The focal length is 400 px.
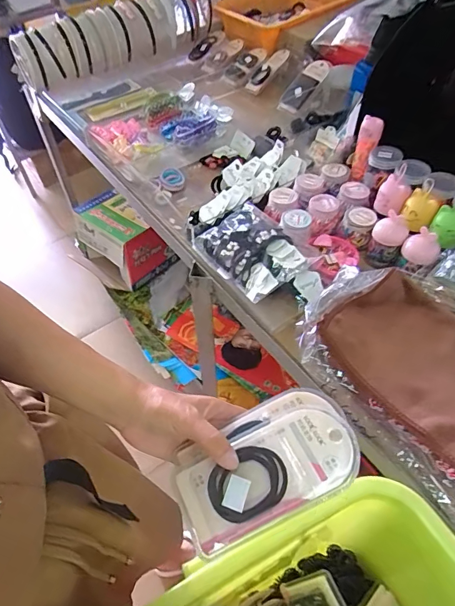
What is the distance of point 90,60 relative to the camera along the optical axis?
1159 millimetres

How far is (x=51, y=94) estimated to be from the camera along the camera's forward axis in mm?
1087

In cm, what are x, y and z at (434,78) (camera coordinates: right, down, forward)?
(39.0, -42.5, 81.5)

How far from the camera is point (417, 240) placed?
0.650 m

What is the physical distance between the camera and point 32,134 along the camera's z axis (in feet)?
5.871

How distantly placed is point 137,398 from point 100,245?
1094 mm

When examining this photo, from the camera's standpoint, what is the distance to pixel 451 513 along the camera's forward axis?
1.436 feet

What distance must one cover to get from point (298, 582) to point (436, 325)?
0.414 metres

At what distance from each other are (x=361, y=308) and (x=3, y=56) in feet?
6.047

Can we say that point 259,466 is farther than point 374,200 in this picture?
No

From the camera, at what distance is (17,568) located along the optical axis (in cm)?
22.2

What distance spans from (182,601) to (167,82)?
121.0 centimetres

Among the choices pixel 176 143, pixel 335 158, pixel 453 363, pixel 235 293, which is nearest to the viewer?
pixel 453 363

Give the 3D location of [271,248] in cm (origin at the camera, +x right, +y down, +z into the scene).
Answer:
(7.2, -8.9, 69.0)

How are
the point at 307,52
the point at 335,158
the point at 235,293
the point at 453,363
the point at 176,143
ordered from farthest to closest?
1. the point at 307,52
2. the point at 176,143
3. the point at 335,158
4. the point at 235,293
5. the point at 453,363

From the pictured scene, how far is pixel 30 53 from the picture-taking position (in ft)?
3.413

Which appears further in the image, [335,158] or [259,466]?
[335,158]

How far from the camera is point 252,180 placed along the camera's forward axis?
792 mm

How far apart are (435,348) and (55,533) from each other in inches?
20.47

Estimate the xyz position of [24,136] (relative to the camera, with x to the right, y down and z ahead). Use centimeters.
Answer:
(-94.6, -77.0, 182.6)

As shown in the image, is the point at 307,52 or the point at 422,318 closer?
the point at 422,318

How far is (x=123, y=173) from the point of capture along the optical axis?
904 mm

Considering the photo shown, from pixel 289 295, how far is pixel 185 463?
38.3 cm
